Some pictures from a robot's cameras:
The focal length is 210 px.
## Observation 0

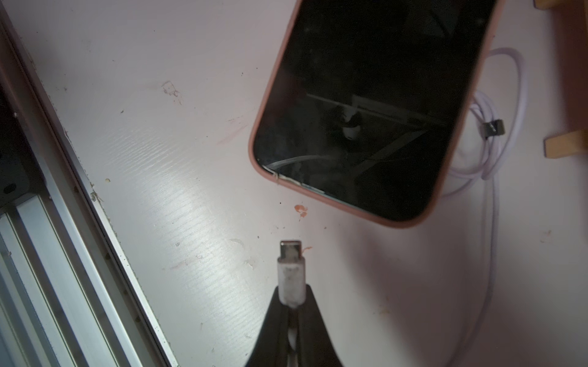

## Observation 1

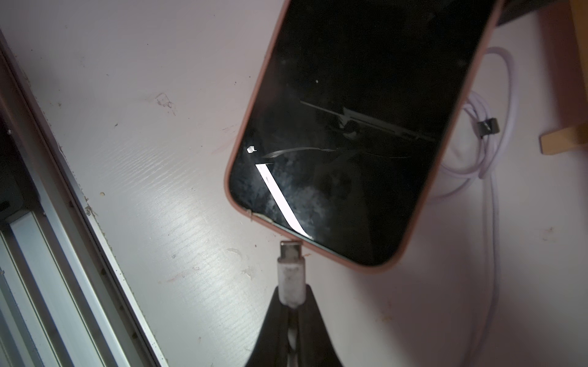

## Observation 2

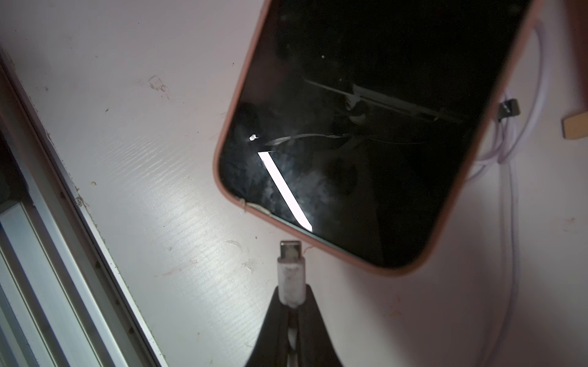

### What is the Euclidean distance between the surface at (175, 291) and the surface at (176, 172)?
9.4 centimeters

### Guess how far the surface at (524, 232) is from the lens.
18.8 centimeters

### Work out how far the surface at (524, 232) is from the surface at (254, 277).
24.7 centimeters

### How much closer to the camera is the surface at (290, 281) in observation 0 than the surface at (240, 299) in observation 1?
10.6 centimeters

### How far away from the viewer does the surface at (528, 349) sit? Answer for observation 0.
19.6 centimeters

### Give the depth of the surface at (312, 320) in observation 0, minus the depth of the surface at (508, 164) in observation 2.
-12.2 centimeters

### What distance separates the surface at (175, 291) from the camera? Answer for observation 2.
17.4 centimeters

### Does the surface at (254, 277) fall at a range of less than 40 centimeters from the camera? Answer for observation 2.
yep

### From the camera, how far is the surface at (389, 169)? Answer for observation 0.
7.5 centimeters

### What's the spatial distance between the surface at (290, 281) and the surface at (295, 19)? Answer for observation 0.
10.2 centimeters

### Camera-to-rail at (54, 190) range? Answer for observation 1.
18.9 centimeters

